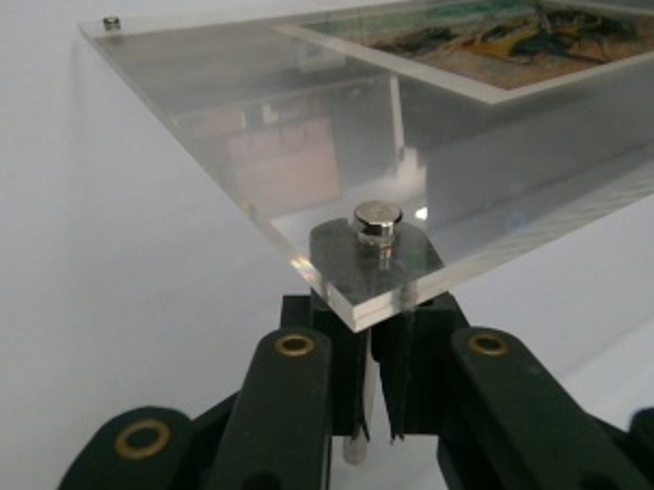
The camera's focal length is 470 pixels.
(1) Please report the distance between the lens and the surface at column 65, row 273. I need it in inches.
Solution: 5.7in
(2) What's the depth of the surface at column 193, row 402 in this frame? I need it in inches.
Solution: 4.8in
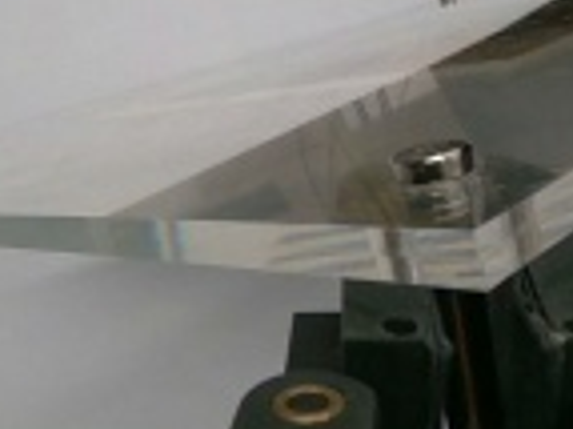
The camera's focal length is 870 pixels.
(3) Please report the distance between the lens and the surface at column 346, row 2. I need it in inches.
Solution: 17.4in
(4) What's the depth of the surface at column 30, row 274 in this frame? I need it in inches.
Solution: 10.1in
